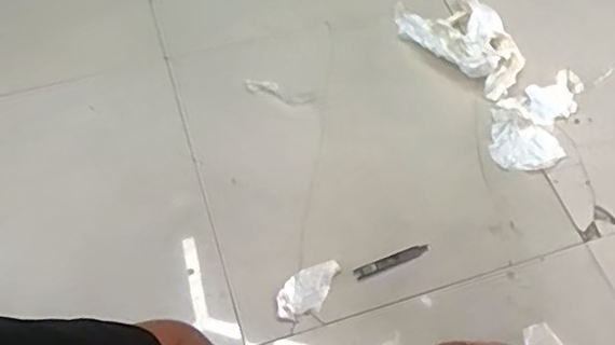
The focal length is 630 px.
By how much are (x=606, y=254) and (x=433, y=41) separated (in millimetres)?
509

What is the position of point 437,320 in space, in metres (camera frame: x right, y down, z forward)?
(0.209, 0.239, 1.006)

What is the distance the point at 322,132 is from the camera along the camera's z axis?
46.92 inches

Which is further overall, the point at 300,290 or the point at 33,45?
the point at 33,45

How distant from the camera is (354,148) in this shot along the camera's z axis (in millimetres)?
1175

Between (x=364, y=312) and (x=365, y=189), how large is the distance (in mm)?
230

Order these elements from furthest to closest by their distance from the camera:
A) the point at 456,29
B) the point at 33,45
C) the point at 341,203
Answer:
the point at 33,45
the point at 456,29
the point at 341,203

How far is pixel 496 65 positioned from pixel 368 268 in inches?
19.16

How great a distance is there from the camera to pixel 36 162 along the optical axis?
1.18 m

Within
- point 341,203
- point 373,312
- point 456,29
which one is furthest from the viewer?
point 456,29

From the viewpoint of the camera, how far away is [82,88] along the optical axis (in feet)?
4.09

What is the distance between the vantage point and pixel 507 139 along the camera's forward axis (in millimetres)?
1175

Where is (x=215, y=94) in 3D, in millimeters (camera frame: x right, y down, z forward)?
(-184, -156, 1247)

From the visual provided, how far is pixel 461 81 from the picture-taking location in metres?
1.26

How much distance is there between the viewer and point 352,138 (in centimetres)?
119.0

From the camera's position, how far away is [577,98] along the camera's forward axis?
48.59 inches

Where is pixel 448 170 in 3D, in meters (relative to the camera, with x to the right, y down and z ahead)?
(0.261, -0.003, 1.161)

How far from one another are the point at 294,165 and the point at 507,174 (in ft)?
1.29

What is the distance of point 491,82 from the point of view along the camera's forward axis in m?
1.22

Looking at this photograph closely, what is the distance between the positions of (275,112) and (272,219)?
22.0 centimetres

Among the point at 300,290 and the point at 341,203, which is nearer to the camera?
the point at 300,290

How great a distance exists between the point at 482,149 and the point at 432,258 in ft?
0.81
